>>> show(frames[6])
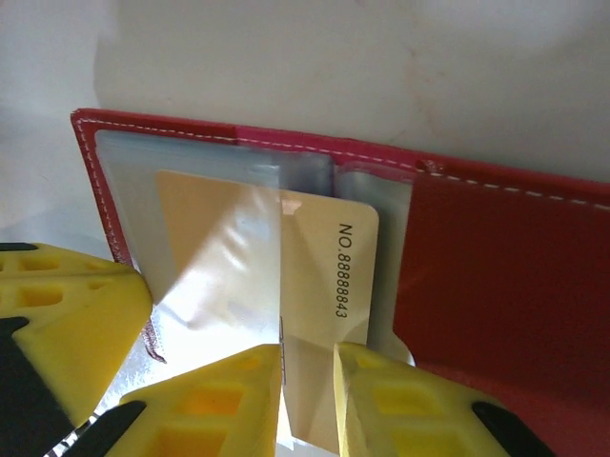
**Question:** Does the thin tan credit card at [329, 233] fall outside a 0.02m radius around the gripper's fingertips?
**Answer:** yes

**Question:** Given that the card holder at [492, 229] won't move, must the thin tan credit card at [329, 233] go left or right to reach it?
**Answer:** right

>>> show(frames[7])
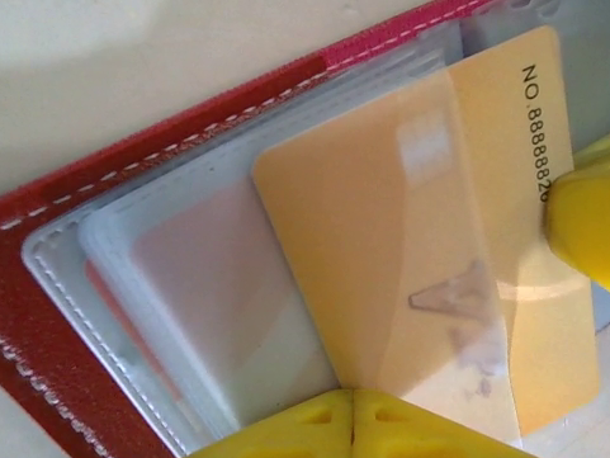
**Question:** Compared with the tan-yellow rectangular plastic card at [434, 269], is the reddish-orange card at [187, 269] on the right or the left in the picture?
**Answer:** left

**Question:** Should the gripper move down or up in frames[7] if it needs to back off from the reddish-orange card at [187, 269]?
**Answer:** down

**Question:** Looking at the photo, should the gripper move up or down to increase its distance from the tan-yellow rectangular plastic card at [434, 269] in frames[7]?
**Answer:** down

